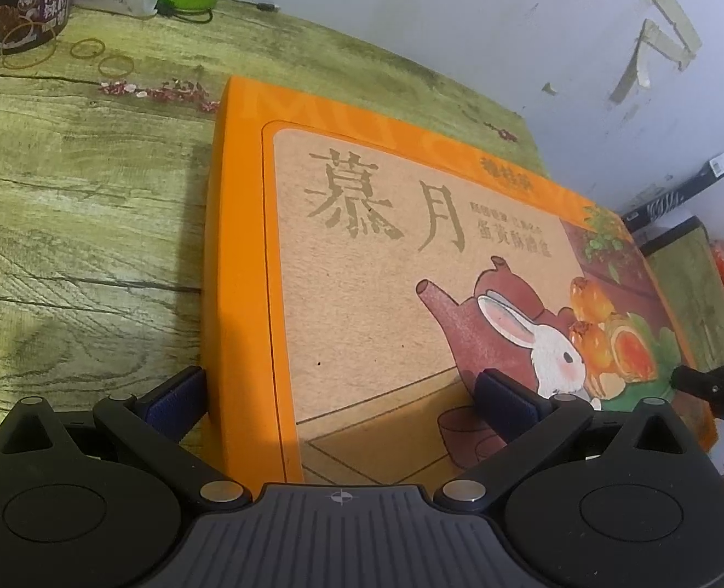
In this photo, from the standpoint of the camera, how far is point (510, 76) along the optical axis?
19.15 inches

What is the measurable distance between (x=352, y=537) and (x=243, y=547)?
0.016m

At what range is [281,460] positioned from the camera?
0.372ft

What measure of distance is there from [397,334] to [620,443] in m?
0.091

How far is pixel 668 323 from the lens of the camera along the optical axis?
0.862 feet

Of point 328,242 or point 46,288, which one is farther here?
point 46,288

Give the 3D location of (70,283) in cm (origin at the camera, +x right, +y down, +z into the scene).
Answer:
(-15.5, -0.4, 18.0)

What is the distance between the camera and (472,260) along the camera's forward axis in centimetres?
18.3

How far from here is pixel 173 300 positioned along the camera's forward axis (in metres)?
0.208

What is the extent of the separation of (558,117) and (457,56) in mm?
220

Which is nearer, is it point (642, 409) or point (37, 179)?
point (642, 409)

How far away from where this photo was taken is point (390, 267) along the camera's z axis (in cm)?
15.9

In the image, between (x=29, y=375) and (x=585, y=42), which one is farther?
(x=585, y=42)

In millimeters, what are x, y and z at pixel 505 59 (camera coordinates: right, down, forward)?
(195, -308, 460)

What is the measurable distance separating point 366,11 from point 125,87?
28.7 cm

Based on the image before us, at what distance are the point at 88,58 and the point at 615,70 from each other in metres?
0.660

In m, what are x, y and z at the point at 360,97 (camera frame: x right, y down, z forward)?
(0.000, -0.192, 0.369)

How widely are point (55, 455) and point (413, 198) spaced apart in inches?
6.67

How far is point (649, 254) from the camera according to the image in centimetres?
75.1

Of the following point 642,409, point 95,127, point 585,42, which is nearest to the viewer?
point 642,409

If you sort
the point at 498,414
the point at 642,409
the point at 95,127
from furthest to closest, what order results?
the point at 95,127 > the point at 498,414 > the point at 642,409

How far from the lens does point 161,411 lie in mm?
102

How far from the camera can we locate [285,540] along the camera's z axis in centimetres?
5.0
